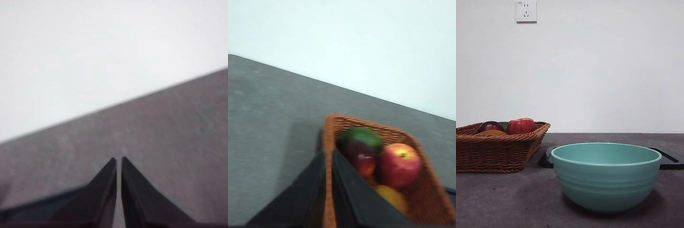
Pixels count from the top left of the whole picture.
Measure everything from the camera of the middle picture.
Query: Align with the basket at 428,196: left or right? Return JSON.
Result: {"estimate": "right"}
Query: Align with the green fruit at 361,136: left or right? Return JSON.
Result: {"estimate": "right"}
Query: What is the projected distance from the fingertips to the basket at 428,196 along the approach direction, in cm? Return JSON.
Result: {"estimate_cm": 20.7}
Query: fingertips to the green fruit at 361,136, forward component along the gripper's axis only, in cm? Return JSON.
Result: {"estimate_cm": 28.8}
